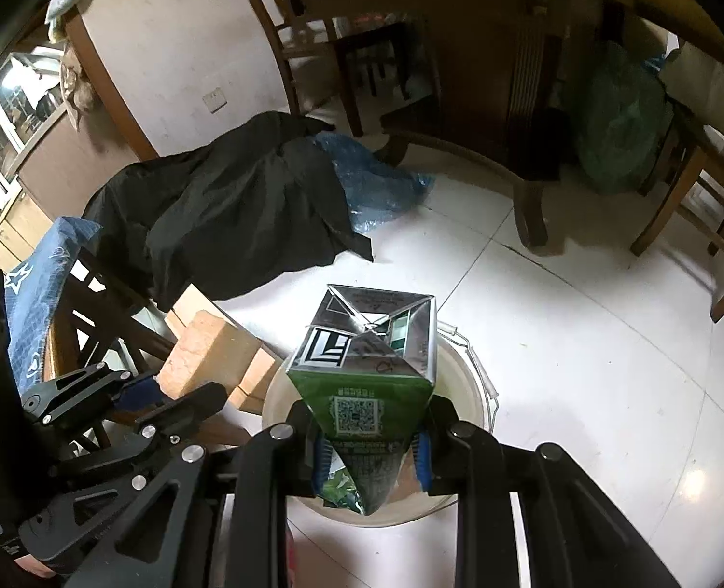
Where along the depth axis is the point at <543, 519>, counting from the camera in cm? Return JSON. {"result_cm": 4}
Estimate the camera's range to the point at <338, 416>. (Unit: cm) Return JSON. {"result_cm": 8}
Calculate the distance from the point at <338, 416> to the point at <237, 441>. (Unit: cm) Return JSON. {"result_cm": 53}
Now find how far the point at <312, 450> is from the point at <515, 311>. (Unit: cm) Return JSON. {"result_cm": 59}
